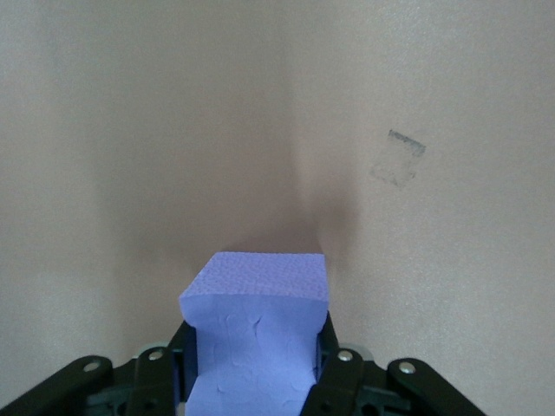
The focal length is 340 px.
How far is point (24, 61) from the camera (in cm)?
19.2
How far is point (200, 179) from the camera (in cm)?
18.7
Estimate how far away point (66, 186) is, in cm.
20.0
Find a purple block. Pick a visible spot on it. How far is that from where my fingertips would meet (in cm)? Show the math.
Where the fingertips would meet: at (259, 338), depth ~ 16.4 cm
Purple block: at (255, 307), depth ~ 13.1 cm
Forward = object depth - fingertip depth = 13.1 - 16.4 = -3.3 cm
Right of the fingertips ~ 0.1 cm
Down from the fingertips ~ -2.5 cm
Straight-line distance = sqrt(forward**2 + right**2 + down**2) = sqrt((-3.3)**2 + 0.1**2 + (-2.5)**2) = 4.1 cm
